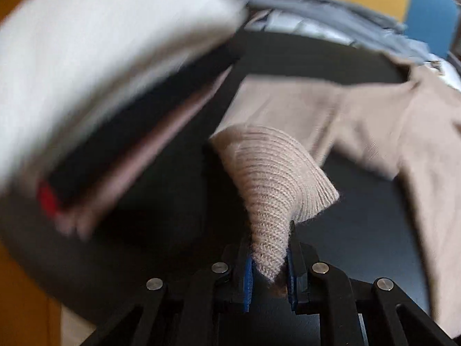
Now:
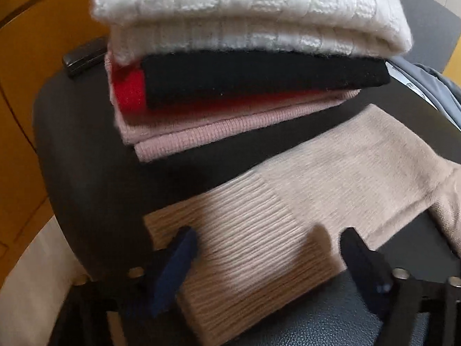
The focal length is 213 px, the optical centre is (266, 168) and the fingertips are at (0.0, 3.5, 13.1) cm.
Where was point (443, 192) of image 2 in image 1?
[344, 125]
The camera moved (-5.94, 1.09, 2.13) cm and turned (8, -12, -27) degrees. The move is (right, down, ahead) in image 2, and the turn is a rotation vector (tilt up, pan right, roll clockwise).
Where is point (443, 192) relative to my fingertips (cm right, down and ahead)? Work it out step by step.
Match in image 1: (344, 125)
Lens distortion: too large to triangulate
Depth by eye ≈ 16.8 cm
Right of the camera ≈ 18.8 cm
Down from the camera ≈ 2.5 cm
Offset = (right, down, depth) - fingertips = (18.8, 2.5, 16.8) - (0.0, 3.5, 13.1) = (18.8, -1.0, 3.7) cm
Is that point where the fingertips would close? no
